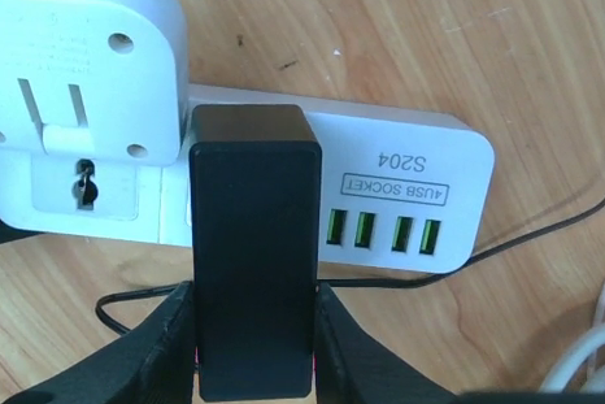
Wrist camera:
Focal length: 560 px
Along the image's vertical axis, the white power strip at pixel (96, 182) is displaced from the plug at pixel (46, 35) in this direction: down.
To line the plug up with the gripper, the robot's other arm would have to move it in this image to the right.
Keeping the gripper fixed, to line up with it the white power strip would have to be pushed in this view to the right.
